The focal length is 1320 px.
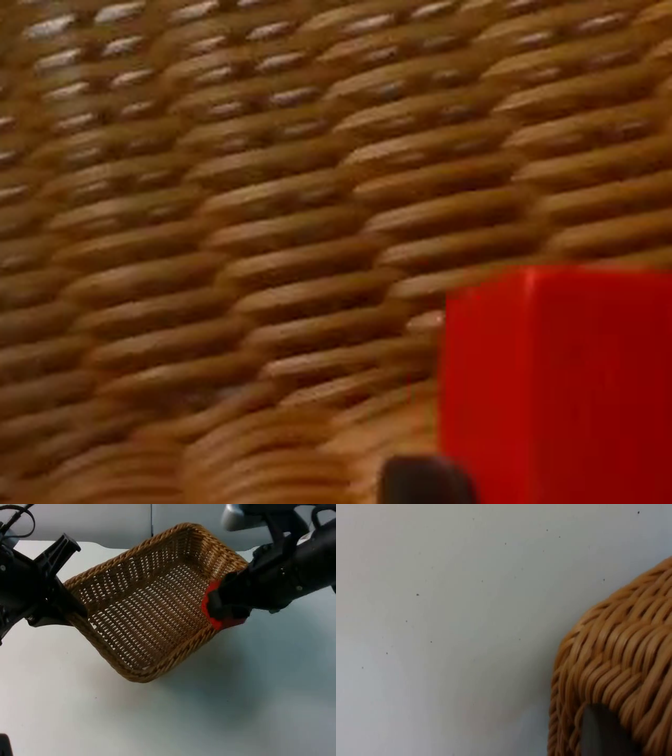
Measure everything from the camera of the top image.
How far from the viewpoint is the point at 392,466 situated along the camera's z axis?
0.385 ft

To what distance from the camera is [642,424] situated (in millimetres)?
100

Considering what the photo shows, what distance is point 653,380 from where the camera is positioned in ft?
0.33

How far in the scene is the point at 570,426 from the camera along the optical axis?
100 millimetres
